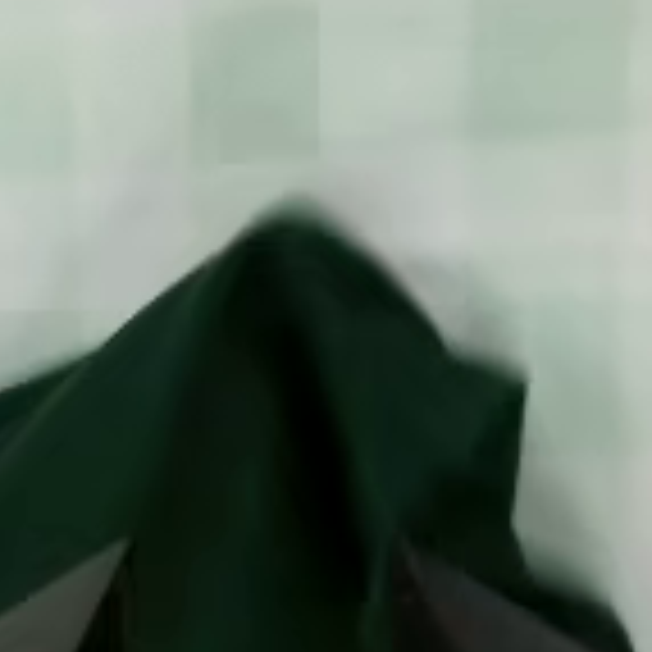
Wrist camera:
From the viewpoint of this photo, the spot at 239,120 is 0.302 m away.
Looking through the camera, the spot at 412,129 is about 0.285 m away.
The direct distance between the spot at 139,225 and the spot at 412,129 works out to 0.089 m.
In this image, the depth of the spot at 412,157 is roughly 0.286 m.
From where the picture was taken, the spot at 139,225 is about 0.317 m away.
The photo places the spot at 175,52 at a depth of 0.306 m.
